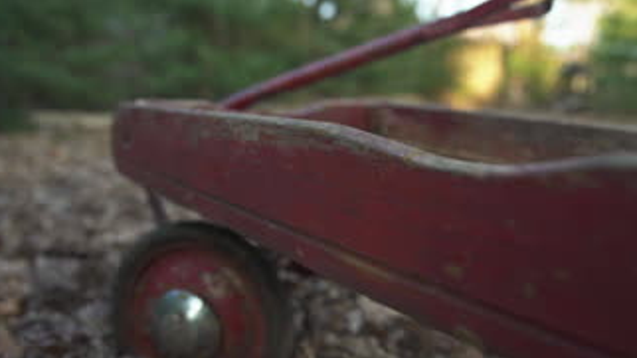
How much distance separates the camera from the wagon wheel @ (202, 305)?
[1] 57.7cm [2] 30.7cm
[1]
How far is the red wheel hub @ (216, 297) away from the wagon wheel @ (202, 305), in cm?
1.6cm
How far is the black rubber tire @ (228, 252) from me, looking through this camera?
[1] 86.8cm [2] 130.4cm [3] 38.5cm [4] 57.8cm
[4]
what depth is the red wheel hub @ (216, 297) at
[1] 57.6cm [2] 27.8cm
[1]
